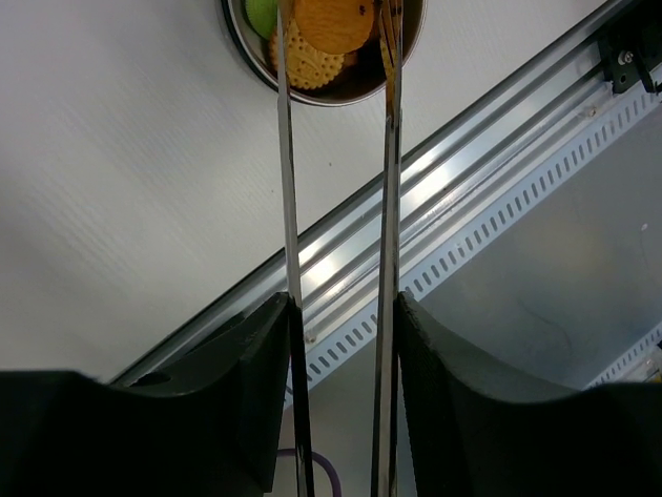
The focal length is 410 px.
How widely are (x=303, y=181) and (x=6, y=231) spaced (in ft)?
0.665

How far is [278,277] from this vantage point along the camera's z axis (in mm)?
350

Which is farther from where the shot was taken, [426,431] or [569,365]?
[569,365]

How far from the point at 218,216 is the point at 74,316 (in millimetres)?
129

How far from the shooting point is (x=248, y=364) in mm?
85

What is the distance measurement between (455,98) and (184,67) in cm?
21.5

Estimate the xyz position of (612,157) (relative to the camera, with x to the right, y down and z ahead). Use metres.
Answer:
(0.304, -0.099, 0.433)

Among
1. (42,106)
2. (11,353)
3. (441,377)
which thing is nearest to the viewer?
(441,377)

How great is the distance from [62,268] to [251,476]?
26.7cm

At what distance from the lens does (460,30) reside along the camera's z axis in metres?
0.323

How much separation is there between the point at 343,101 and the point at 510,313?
1.106 ft

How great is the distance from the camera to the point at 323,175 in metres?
0.330

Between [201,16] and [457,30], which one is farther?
[457,30]

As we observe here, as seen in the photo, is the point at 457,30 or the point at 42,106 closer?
the point at 42,106

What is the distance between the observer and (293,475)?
438mm

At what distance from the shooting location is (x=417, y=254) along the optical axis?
1.282 feet

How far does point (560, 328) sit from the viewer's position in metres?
0.510

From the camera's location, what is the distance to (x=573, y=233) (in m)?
0.456

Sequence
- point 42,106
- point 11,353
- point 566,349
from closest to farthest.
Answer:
point 42,106 < point 11,353 < point 566,349

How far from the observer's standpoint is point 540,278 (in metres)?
0.464

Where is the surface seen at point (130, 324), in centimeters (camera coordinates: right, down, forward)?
(-15.7, 5.9, 32.2)

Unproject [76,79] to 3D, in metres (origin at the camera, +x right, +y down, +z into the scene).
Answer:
(-0.156, -0.103, 0.251)

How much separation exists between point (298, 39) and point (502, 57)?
0.194 metres
